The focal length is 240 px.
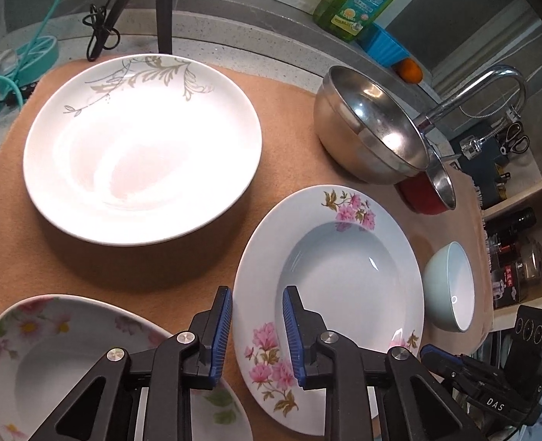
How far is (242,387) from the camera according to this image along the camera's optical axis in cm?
12.7

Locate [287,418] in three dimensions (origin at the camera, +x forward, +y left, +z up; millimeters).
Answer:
(109, -13, -122)

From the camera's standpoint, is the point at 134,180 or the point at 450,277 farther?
the point at 450,277

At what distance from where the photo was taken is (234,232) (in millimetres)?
165

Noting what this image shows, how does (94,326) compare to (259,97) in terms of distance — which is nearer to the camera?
(94,326)

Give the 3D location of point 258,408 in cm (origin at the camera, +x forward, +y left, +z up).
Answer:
(12.4, 0.7, -12.9)

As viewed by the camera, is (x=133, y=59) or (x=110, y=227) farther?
(x=133, y=59)

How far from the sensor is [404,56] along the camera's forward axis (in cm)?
34.9

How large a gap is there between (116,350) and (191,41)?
40.9cm

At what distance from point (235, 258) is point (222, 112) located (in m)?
0.120

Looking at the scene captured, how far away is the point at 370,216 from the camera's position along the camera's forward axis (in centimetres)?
20.3

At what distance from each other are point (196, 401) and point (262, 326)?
0.060m

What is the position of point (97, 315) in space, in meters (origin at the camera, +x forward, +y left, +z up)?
(0.085, 0.084, -0.045)

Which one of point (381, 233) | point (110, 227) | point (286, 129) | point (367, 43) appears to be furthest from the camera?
point (367, 43)

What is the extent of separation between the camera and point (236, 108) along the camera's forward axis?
0.582ft

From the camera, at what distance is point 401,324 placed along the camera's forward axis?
0.187 metres

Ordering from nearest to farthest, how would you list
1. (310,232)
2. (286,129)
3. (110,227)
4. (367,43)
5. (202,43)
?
(110,227)
(310,232)
(286,129)
(202,43)
(367,43)

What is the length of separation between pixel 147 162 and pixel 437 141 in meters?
0.780

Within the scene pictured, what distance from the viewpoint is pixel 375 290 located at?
19.9 centimetres

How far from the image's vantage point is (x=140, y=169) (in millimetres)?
149

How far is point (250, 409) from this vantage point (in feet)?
0.400

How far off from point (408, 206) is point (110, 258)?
33.8cm

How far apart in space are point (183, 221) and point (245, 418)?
0.116 m
